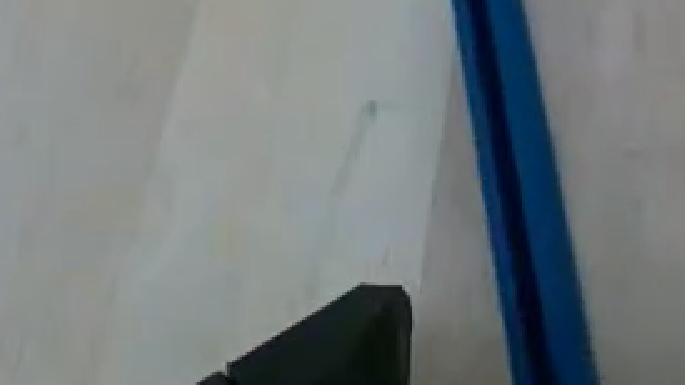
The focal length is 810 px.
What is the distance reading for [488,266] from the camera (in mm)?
114

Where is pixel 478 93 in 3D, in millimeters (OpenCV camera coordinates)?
(21, -15, 122)

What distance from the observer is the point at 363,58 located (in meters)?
0.13

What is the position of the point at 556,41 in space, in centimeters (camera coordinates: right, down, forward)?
(3.3, -2.4, 12.2)

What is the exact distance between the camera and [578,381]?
0.338 feet

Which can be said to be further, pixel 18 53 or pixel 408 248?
pixel 18 53

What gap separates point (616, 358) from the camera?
104 mm

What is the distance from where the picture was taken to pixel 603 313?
0.11m

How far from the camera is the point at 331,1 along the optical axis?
0.454 ft

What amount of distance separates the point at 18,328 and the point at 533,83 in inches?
3.36

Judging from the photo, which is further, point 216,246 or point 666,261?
point 216,246

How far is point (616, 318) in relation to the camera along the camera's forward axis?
0.346 ft

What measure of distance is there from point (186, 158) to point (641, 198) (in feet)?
0.23

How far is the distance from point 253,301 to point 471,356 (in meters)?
0.03

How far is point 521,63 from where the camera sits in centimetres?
12.1

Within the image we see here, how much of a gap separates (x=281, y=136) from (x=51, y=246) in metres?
0.04

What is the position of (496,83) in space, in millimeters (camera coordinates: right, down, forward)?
(24, -17, 122)

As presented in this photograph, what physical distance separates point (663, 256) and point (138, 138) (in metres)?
0.09

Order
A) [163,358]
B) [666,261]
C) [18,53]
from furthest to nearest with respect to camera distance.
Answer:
[18,53]
[163,358]
[666,261]

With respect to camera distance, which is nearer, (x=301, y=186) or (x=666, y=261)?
(x=666, y=261)

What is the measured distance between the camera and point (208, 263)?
5.07 inches

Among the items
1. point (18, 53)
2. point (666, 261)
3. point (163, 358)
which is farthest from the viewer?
point (18, 53)
